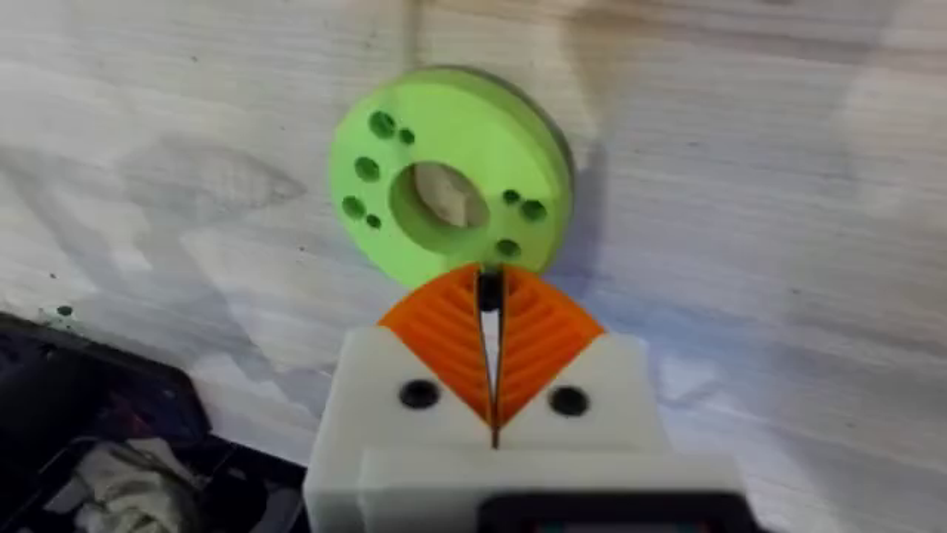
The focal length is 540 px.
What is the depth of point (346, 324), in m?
0.278
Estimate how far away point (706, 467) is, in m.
0.118
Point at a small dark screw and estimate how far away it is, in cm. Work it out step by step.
Location: (419, 394)
Edge pixels: (400, 394), (438, 394)
Size in the image = 438 - 400 = 38 px
Actual size ≈ 1.0 cm
Depth = focal length · actual size / size in the image = 540 · 1.0 / 38 = 14.2 cm
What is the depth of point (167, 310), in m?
0.320
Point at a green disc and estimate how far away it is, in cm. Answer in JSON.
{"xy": [441, 117], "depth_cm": 17.2}
